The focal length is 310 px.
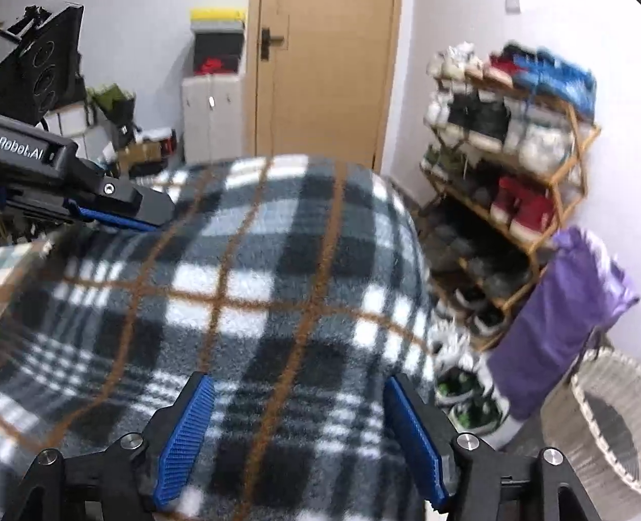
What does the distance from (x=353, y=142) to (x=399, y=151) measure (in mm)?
300

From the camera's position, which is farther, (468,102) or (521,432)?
(468,102)

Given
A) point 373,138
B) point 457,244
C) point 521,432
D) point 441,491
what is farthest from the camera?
point 373,138

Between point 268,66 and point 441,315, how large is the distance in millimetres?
1587

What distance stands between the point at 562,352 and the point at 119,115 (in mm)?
2045

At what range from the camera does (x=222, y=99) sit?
121.5cm

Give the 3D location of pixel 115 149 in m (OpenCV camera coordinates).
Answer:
(-0.957, -0.561, 1.202)

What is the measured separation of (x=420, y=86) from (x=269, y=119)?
91.3 cm

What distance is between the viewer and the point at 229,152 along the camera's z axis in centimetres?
137.1

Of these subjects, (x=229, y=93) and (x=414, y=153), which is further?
(x=414, y=153)

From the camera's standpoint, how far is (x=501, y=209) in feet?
2.617

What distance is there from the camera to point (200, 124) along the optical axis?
125.9cm

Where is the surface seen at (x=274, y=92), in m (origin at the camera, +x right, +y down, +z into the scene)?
(-0.252, -1.004, 1.664)

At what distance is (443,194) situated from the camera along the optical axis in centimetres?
125.2

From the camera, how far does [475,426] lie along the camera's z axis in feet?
2.304

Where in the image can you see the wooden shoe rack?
(556, 197)

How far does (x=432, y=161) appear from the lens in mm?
1134

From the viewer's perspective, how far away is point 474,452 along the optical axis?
0.064 meters

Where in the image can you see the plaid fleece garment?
(271, 288)
